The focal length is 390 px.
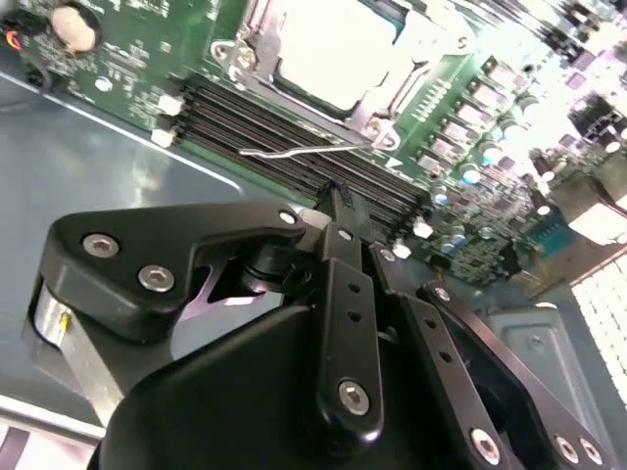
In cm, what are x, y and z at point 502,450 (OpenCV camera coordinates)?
(3.3, 3.9, 6.8)

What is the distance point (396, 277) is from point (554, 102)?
0.427 ft

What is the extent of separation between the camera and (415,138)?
202mm

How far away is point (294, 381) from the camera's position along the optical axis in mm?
71

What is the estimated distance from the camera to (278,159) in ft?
0.722

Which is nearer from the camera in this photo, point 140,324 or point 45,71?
point 140,324

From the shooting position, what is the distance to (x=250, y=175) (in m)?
0.231

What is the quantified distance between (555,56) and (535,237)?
10.5 centimetres

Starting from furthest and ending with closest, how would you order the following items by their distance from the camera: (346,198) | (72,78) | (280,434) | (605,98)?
(72,78) → (605,98) → (346,198) → (280,434)

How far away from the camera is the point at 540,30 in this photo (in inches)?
6.28

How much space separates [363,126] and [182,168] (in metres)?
0.103

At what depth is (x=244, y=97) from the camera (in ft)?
0.651

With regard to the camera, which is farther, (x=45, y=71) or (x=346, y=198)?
(x=45, y=71)

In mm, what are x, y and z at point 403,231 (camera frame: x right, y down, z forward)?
(54, 0, 230)

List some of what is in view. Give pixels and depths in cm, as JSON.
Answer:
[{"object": "cpu", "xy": [333, 50], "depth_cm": 17.1}, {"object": "thin socket lever", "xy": [303, 150], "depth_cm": 21.3}]

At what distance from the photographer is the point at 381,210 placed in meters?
0.232

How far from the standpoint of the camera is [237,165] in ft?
0.746

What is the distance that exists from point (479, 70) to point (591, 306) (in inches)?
5.02
